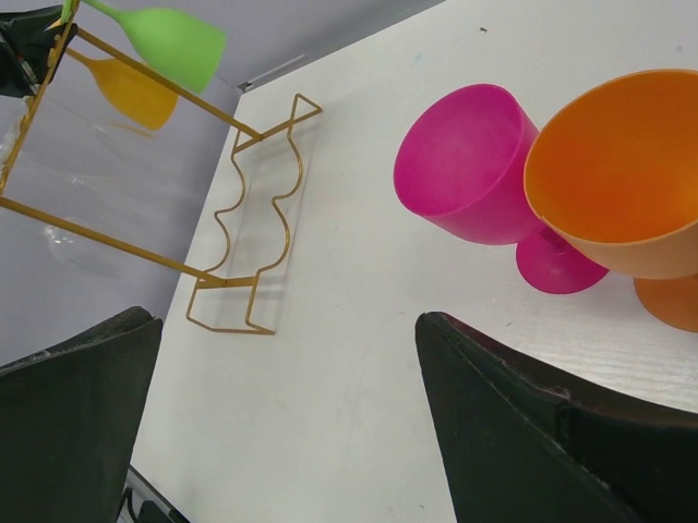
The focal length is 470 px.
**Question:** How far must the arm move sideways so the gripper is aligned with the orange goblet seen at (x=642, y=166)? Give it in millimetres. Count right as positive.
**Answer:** 182

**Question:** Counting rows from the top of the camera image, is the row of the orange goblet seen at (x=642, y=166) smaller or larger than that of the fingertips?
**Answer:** Smaller.

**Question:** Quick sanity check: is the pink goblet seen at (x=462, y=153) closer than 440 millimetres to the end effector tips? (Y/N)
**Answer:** Y.

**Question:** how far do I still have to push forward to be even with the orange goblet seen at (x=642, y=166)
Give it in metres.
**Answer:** 0.110

